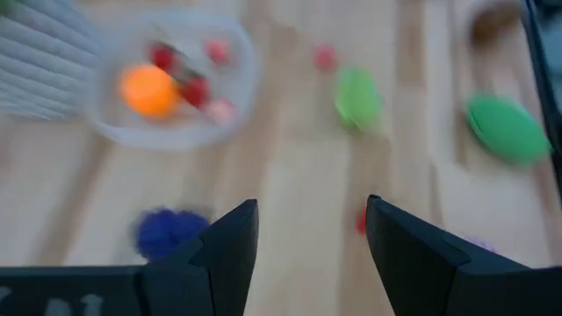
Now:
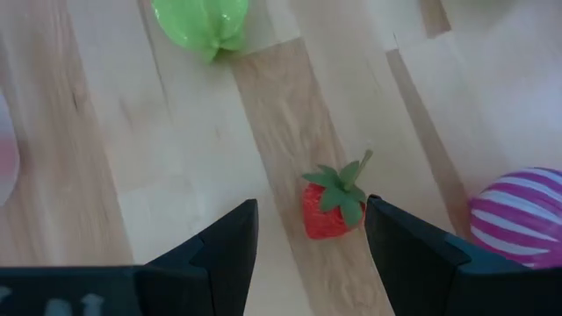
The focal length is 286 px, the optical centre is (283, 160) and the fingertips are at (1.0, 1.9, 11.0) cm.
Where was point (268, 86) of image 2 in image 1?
[364, 155]
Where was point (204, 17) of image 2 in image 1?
[355, 107]
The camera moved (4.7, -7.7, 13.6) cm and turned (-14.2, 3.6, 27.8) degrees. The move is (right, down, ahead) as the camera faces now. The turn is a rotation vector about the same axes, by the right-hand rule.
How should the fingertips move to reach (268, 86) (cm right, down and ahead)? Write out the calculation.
Match in image 1: (364, 155)
Lens distortion: small
With the camera's turn undone = (364, 155) rotated by (14.2, -3.6, -27.8) degrees = (320, 51)
Disparity in x = 320 - 268 = 52 px
Pixels from centre = 320 - 283 = 37 px
Depth = (focal length × move right - pixels from centre × move ahead) / disparity = (286 × 4.7 - 37 × 13.6) / 52 = (1344.2 - 503.2) / 52 = 841 / 52 = 16.2 cm
Right of the camera = (x - centre x) × depth / focal length = (268 - 283) × 16.2 / 286 = -0.8 cm
Down from the camera = (y - centre y) × depth / focal length = (86 - 160) × 16.2 / 286 = -4.2 cm
From the fingertips = (right, down, depth) - fingertips = (-0.8, -4.2, 16.2) - (1.0, 1.9, 11.0) = (-1.8, -6.1, 5.2) cm
Between the fingers? no
